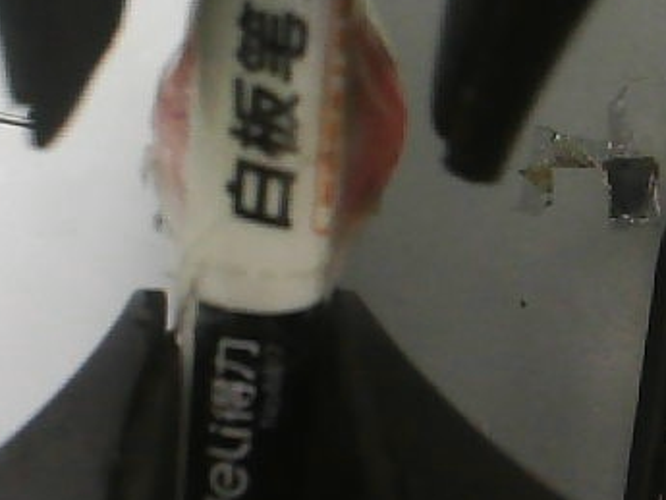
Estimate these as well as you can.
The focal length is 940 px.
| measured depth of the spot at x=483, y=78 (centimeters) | 8 |
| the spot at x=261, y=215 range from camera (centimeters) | 10 |
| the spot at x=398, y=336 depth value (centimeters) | 109 |
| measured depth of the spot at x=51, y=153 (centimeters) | 31 |
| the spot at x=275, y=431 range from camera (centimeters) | 10 |
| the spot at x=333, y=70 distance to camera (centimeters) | 10 |
